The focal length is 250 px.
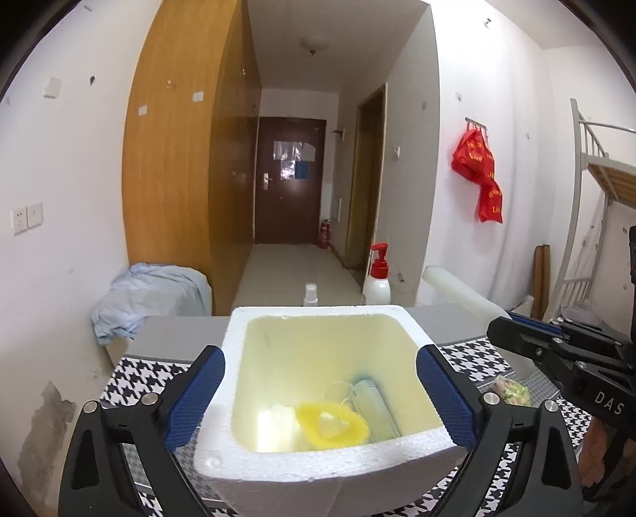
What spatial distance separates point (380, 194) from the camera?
2004 mm

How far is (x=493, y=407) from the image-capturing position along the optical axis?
58 millimetres

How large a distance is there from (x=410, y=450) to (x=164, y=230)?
1.479 meters

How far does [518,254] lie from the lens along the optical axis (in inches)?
61.15

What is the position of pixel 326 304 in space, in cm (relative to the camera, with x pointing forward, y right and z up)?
(215.7, 6.2, -24.4)

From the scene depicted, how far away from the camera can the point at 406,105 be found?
4.595 ft

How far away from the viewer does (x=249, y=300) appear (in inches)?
83.34

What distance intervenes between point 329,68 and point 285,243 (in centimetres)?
274.0

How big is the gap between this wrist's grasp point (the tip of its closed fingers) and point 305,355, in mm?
128

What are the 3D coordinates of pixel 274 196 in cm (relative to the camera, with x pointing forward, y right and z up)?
(359.9, -69.5, 124.3)

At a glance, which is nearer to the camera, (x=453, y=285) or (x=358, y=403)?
(x=453, y=285)

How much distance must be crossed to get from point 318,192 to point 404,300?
259.9 centimetres

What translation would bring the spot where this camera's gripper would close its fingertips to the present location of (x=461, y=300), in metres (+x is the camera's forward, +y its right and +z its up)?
(0.011, 0.094, 0.019)

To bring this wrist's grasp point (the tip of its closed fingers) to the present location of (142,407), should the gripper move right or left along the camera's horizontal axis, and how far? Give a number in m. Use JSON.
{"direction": "left", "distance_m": 0.058}

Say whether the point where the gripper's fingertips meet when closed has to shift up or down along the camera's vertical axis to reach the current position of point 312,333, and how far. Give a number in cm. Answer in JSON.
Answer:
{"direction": "down", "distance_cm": 2.1}

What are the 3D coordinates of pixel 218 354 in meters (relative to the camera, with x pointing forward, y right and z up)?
(0.099, -0.045, -0.035)

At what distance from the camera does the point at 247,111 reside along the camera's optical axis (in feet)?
6.622

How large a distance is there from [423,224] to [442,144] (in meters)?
0.522

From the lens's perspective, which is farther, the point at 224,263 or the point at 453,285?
the point at 224,263

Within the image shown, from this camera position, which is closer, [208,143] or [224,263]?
[208,143]

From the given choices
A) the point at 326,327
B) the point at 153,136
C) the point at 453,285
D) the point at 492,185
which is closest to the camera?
the point at 453,285

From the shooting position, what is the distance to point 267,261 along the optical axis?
308.1 centimetres

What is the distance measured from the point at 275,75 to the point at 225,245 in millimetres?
2612

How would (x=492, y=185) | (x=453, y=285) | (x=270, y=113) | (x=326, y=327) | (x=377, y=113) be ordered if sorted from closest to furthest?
(x=453, y=285) < (x=326, y=327) < (x=492, y=185) < (x=377, y=113) < (x=270, y=113)

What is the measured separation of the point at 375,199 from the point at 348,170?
2.823 ft

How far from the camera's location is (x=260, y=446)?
21.8 cm

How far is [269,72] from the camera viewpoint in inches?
92.22
